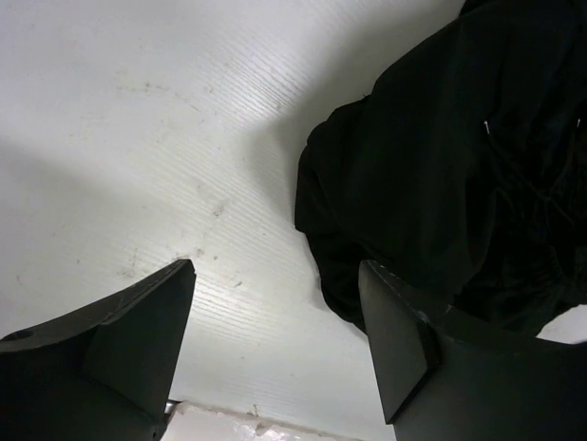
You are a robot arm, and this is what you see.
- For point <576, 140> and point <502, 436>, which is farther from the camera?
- point <576, 140>
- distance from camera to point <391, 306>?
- 106 mm
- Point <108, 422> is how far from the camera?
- 80 mm
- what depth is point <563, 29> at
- 245 mm
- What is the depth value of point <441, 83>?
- 228 mm
